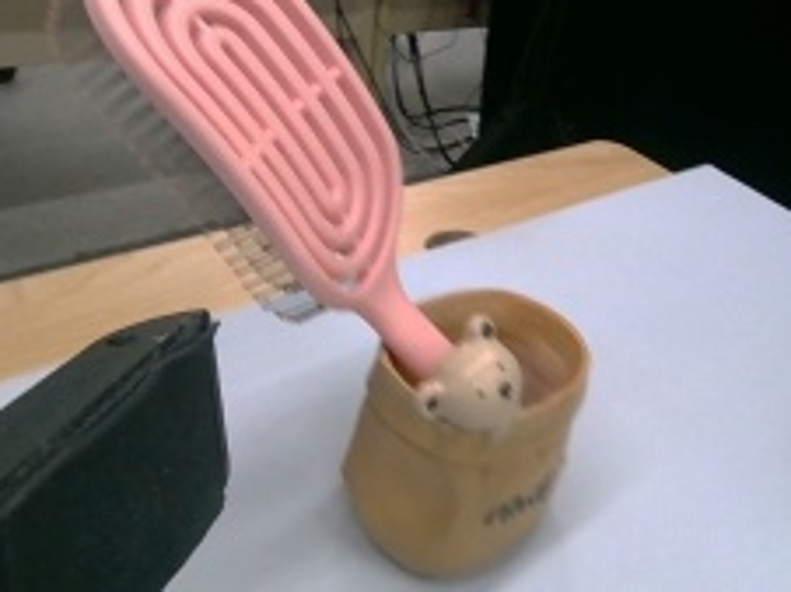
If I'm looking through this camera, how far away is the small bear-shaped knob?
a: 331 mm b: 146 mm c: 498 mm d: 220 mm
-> d
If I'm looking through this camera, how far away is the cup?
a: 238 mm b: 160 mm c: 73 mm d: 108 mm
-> a
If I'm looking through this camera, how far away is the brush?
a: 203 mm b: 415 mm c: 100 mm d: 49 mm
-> a
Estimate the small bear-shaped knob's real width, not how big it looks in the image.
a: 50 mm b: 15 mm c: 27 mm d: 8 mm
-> c
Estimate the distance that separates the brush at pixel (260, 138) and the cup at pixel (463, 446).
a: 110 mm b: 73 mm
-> a
